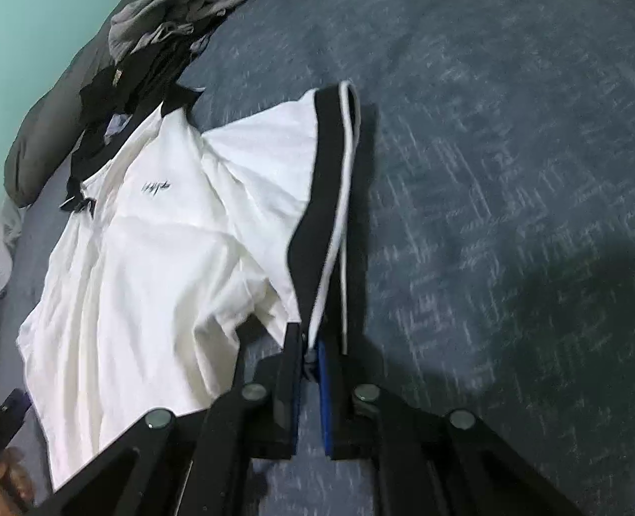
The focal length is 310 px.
Relative to the camera, the bed at (509,161) sits at a depth of 109mm.
The spot at pixel (543,354) is at a depth of 82mm.
Ranking the sleeve cuff at (324,191) and the spot at pixel (138,374) by depth, the farther comes out as the spot at pixel (138,374).
The range from the camera to the spot at pixel (327,469) is 104mm.
From the look of it, the spot at pixel (144,284) is 192mm from the camera.
Checking the spot at pixel (344,393) against the spot at pixel (468,120), the farther from the camera turns out to be the spot at pixel (468,120).
From the lens, the spot at pixel (392,310) is about 116mm away.
